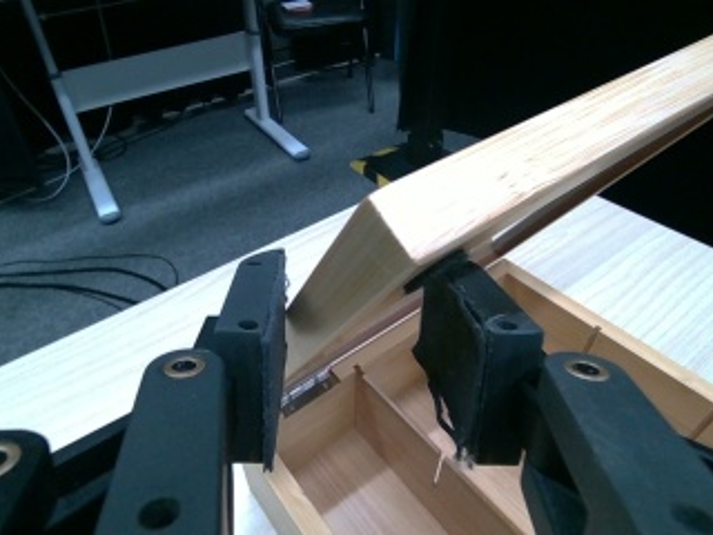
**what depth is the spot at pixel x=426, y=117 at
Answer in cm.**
164.2 centimeters

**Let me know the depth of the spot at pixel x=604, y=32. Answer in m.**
1.083 meters

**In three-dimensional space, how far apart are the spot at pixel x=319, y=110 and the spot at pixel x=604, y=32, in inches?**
60.4 inches

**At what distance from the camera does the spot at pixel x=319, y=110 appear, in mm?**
2409 millimeters

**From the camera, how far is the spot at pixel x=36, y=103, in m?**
1.910 meters

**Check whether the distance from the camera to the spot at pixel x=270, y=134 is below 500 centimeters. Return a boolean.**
True

